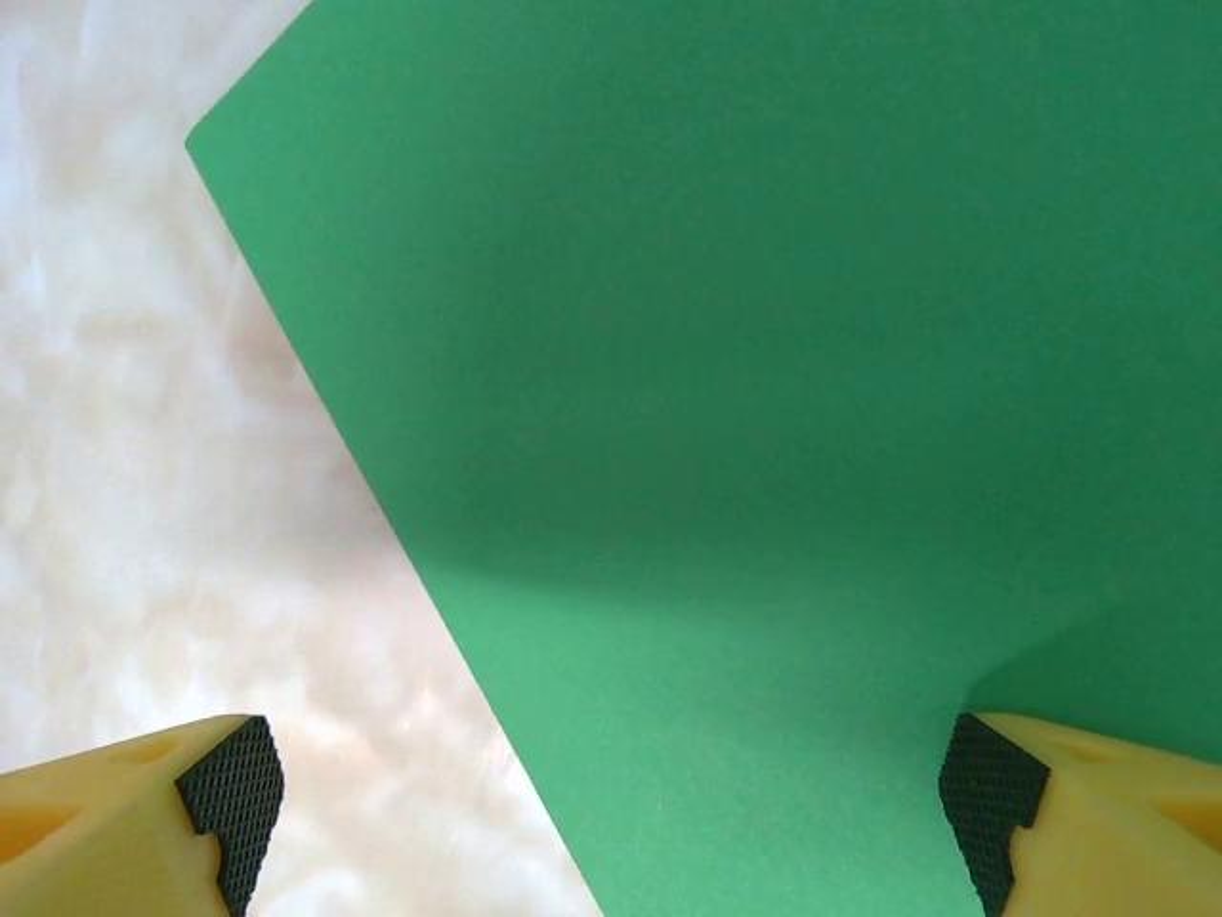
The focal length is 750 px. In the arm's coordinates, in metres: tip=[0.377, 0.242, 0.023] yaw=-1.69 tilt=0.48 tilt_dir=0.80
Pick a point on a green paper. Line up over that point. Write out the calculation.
Green paper: pixel (757, 348)
Where the gripper would land: (652, 702)
Gap right in the image: about 0.013 m
Gap up in the image: about 0.049 m
Image right, in the arm's axes = (cos(yaw), sin(yaw)) = (cos(-1.69), sin(-1.69)) = (-0.119, -0.993)
Image up, in the arm's axes = (-sin(yaw), cos(yaw)) = (0.993, -0.119)
Move = gap right * image right + gap up * image up = 0.013 * (-0.119, -0.993) + 0.049 * (0.993, -0.119) = (0.047, -0.019) m
Goal = tip + move = (0.377, 0.242) + (0.047, -0.019) = (0.424, 0.223) m
Distance to move = sqrt(0.047^2 + (-0.019)^2) = 0.051 m
Lined up to begin with (within 0.02 m)? 0.051 >= 0.02, so no
